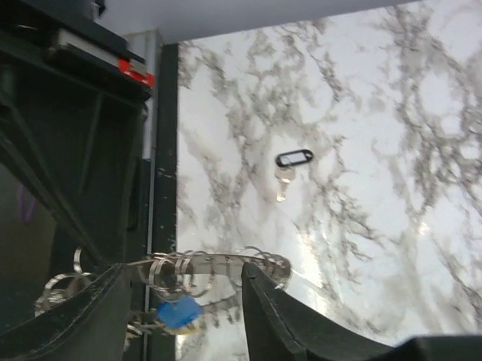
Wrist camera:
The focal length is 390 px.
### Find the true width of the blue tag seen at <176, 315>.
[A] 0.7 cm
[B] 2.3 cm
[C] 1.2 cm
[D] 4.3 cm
B

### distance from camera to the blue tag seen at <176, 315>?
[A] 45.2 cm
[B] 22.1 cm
B

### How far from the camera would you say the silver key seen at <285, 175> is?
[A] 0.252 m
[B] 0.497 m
B

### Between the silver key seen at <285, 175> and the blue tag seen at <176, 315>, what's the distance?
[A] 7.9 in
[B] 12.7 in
B

